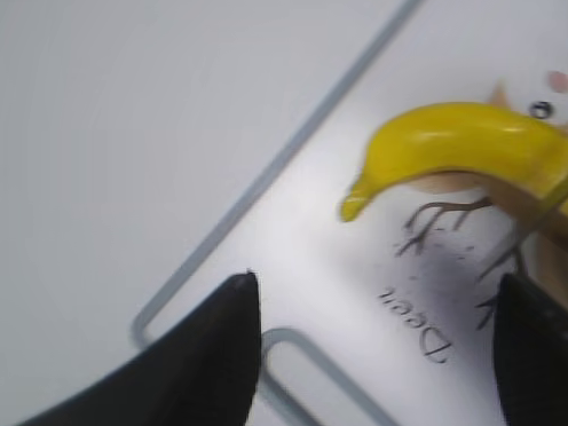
Is the plastic banana still farther away than 9.2 inches along the line the tool tip is pointing? Answer in JSON.
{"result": false}
Is the plastic banana sitting left or right of the fingertips? Answer in JSON.
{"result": "right"}
